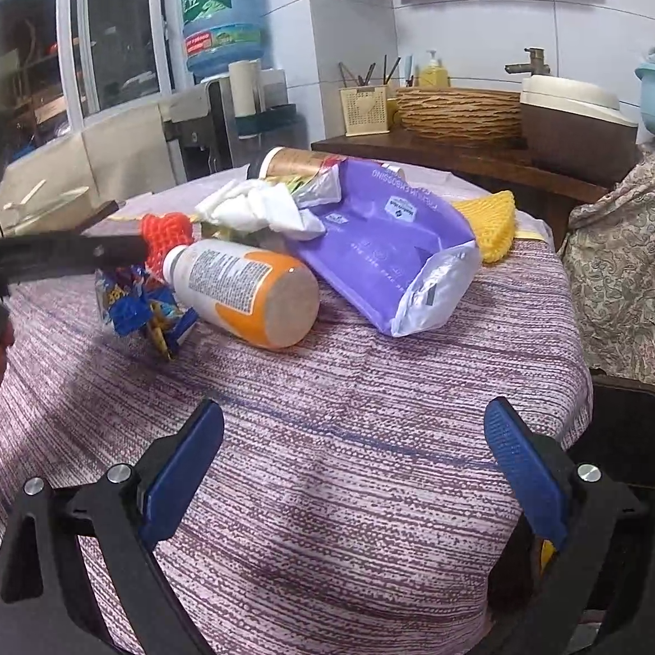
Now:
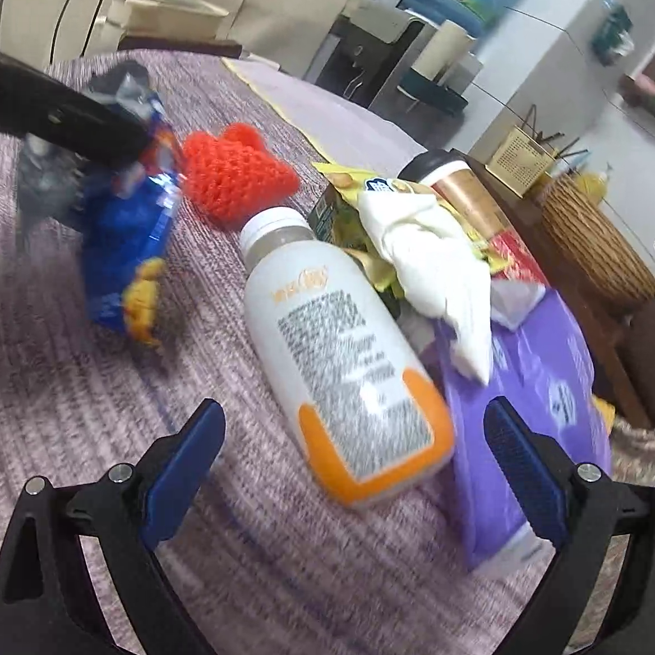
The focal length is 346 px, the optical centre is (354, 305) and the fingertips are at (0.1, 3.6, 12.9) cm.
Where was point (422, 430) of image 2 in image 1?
[262, 268]
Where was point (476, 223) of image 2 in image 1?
[303, 171]
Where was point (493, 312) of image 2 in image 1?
[314, 202]
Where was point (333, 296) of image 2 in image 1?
[202, 255]
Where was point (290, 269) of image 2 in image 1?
[182, 262]
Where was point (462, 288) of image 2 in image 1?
[259, 201]
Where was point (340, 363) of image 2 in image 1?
[214, 274]
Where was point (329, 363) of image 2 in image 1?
[211, 279]
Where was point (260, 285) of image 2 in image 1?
[176, 279]
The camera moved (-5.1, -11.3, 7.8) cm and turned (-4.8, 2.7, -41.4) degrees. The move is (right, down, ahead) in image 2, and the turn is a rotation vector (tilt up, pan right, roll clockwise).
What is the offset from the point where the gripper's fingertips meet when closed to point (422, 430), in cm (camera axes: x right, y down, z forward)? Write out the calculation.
Match in image 1: (262, 268)
Lens distortion: small
Corrected for the turn = (262, 268) rotated by (4.8, -2.7, 41.4) degrees = (303, 181)
Shift in y = 181 - 430 = -249 px
Pixels from centre = 181 - 305 = -124 px
Depth = (focal length * move down - pixels from centre * move ahead) / shift = (346 * (-11.3) - (-124) * 7.8) / (-249) = (-3909.8 - (-967.2)) / (-249) = -2942.6 / (-249) = 11.8 cm
Right of the camera ≈ 2.5 cm
Down from the camera ≈ 4.5 cm
From the fingertips = (right, down, depth) - fingertips = (2.5, 4.5, 11.8) - (0.1, 3.6, 12.9) = (2.4, 0.9, -1.1) cm
If I closed now, would that point be between the fingertips? maybe
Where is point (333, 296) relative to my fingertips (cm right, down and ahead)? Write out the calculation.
Match in image 1: (202, 255)
Lens distortion: too large to triangulate
Estimated depth ≈ 13.4 cm
Right of the camera = (x - centre x) * depth / focal length = (333 - 354) * 13.4 / 346 = -0.8 cm
Down from the camera = (y - centre y) * depth / focal length = (296 - 305) * 13.4 / 346 = -0.3 cm
From the fingertips = (right, down, depth) - fingertips = (-0.8, -0.3, 13.4) - (0.1, 3.6, 12.9) = (-0.9, -3.9, 0.5) cm
If I closed now, would that point be between the fingertips? no
